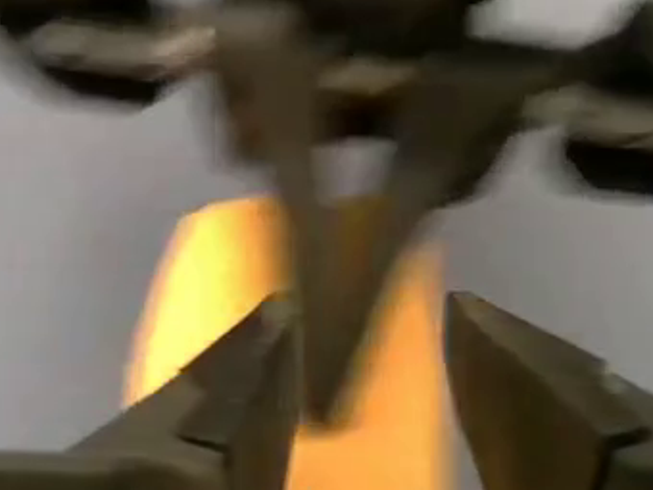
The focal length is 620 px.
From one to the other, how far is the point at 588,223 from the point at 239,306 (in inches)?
6.77

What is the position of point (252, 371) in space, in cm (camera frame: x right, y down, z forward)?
(-0.9, 1.5, 7.7)

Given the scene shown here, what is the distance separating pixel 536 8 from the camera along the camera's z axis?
0.35 m

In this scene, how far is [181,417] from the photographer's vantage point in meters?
0.07

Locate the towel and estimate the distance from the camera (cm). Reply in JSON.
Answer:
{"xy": [356, 450], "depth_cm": 13.0}

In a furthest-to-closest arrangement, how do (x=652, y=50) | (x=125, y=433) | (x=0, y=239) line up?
(x=0, y=239) > (x=652, y=50) > (x=125, y=433)

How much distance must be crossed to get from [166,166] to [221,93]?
10.8cm

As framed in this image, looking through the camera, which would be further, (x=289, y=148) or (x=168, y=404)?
(x=289, y=148)

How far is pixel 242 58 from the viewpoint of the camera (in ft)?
0.49

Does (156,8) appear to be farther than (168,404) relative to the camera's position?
Yes

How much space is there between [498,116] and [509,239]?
0.11 meters

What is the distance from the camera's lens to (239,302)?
14.2 cm

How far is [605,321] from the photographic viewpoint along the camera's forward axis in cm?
22.5

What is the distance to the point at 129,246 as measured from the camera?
230 mm

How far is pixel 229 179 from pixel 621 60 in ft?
0.51

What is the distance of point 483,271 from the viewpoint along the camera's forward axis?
9.29 inches

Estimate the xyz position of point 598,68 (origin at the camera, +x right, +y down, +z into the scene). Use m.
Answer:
(0.068, -0.044, 0.155)

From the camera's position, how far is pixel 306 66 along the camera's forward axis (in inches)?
5.86
